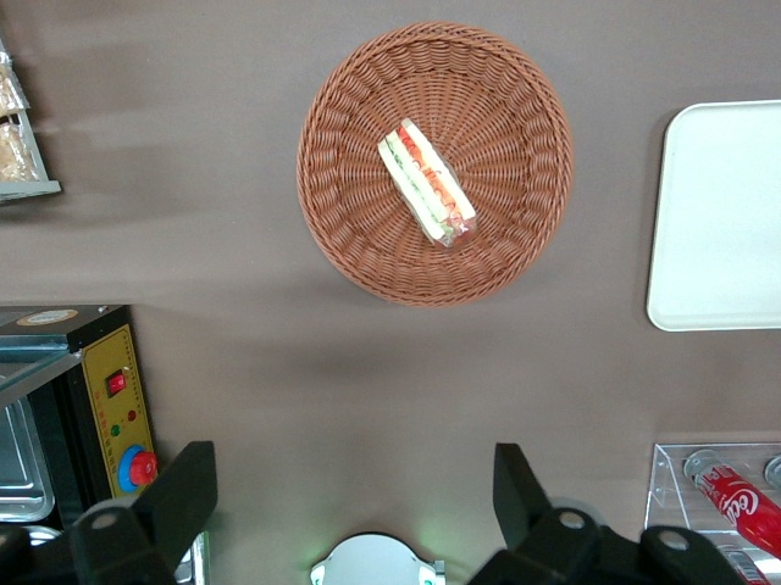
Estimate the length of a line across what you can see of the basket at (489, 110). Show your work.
Actual size ~ 28.8 cm
Edges: (298, 163), (571, 163)
Apparent size = 571 - 298 = 273 px
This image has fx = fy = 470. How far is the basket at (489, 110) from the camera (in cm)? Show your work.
Distance = focal length * actual size / apparent size = 470 * 28.8 / 273 = 49.6 cm
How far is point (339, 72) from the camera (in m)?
0.479
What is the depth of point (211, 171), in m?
0.567
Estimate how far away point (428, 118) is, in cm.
52.8
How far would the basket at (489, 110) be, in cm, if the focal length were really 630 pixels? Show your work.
Distance = focal length * actual size / apparent size = 630 * 28.8 / 273 = 66.5 cm
